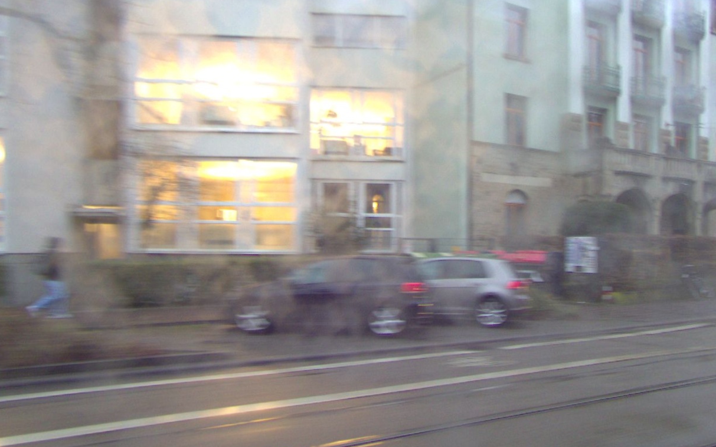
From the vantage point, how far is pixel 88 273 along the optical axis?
1411 centimetres

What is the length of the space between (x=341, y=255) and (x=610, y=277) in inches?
308

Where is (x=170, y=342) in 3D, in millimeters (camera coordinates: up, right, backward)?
(-1896, -3111, -9536)

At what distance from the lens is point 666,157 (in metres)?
24.9

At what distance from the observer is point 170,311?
1417 cm

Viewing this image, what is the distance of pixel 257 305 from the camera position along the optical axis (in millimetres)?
10977

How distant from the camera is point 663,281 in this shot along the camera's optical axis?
60.0ft

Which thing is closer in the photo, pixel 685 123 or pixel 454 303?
pixel 454 303

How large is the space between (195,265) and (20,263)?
14.3 feet

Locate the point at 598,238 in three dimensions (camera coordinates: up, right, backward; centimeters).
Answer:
(-43, 700, -1700)

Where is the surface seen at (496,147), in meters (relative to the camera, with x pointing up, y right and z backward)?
(2.80, 5.33, -22.64)

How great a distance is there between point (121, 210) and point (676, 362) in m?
15.6

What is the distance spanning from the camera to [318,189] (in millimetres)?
24130

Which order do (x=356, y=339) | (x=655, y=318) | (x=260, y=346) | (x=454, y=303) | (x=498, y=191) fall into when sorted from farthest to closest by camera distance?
(x=498, y=191) > (x=655, y=318) > (x=454, y=303) > (x=356, y=339) > (x=260, y=346)

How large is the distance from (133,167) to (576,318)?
450 inches

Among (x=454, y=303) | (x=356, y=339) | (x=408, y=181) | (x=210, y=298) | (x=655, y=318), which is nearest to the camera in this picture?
(x=356, y=339)

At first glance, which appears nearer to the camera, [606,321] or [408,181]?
[606,321]

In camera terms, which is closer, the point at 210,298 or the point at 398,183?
the point at 210,298

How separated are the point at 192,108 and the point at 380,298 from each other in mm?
10754

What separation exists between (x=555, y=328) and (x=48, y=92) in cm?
1462

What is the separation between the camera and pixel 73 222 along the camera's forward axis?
1792 centimetres

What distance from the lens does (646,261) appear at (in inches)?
696

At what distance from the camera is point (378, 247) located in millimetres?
24257
